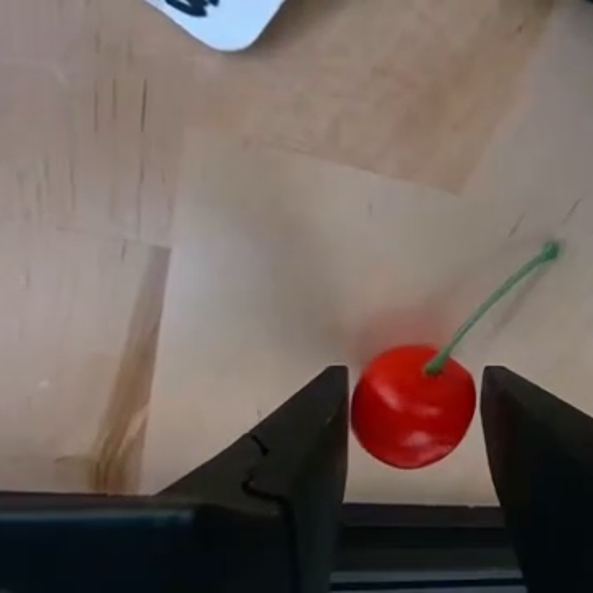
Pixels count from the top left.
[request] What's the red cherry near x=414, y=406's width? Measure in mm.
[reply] 23 millimeters
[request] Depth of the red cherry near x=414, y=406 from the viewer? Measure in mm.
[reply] 99 millimeters
